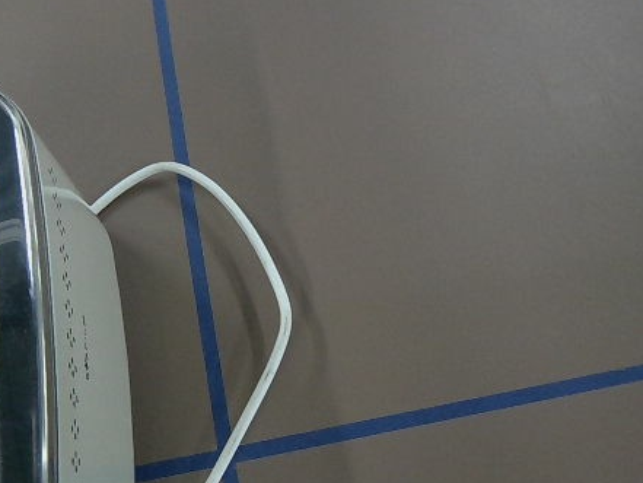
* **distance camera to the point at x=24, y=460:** 249 mm
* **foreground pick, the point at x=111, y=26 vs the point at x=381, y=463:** The point at x=381, y=463
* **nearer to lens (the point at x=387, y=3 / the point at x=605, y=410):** The point at x=605, y=410
